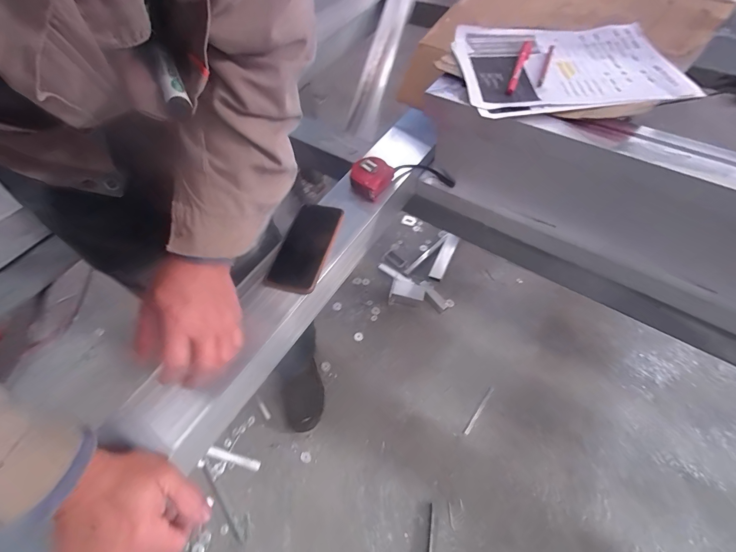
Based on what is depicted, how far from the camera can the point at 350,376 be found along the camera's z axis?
3.293 ft

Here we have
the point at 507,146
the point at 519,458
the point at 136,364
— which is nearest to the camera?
the point at 507,146

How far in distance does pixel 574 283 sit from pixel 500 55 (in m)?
0.412

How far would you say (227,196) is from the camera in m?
0.360

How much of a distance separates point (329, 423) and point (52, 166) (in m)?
0.793

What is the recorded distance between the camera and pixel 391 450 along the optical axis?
0.901 m

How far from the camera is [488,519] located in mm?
796

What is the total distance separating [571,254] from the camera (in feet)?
1.934

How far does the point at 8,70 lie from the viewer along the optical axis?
175 mm

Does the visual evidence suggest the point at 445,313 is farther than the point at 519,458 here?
Yes

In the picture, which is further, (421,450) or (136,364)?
(136,364)

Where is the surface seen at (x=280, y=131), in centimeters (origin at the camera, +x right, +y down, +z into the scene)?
(-9.1, -15.0, 35.7)

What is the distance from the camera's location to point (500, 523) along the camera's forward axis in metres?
0.791

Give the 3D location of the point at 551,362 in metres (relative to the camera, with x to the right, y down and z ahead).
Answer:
(0.533, 0.251, 0.996)

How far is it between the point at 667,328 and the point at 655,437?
0.512 metres

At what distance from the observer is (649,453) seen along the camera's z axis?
0.886 metres

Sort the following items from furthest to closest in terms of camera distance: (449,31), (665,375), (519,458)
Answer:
(665,375) > (519,458) > (449,31)

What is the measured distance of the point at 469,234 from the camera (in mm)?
697

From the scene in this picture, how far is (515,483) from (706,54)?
3.186 feet

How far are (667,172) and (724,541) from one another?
3.088ft

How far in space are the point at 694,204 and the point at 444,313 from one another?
71.4cm

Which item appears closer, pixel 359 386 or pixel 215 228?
pixel 215 228

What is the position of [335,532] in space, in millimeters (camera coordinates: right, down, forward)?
(-77, 604, 809)
